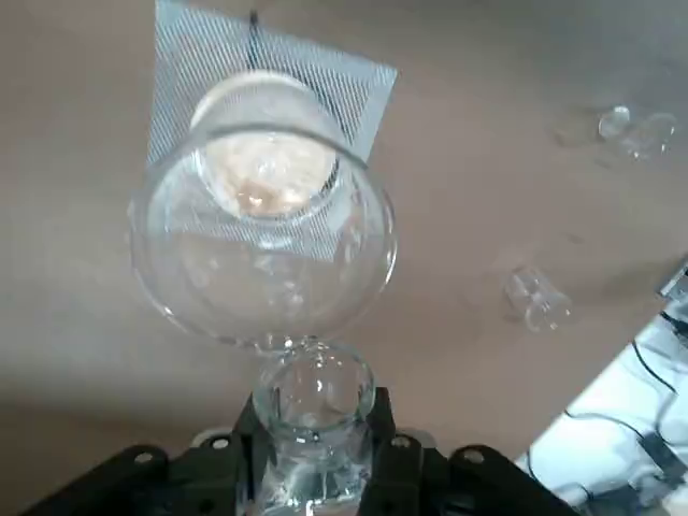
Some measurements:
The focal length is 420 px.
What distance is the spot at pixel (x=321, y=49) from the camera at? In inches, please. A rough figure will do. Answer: 8 in
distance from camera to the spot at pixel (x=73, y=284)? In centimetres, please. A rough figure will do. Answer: 42 cm
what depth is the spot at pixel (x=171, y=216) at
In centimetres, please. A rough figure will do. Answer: 15 cm
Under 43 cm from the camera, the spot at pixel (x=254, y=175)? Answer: yep
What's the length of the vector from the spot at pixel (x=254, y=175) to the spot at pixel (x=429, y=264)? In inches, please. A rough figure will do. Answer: 11 in
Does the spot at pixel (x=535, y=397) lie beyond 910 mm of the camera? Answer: nope
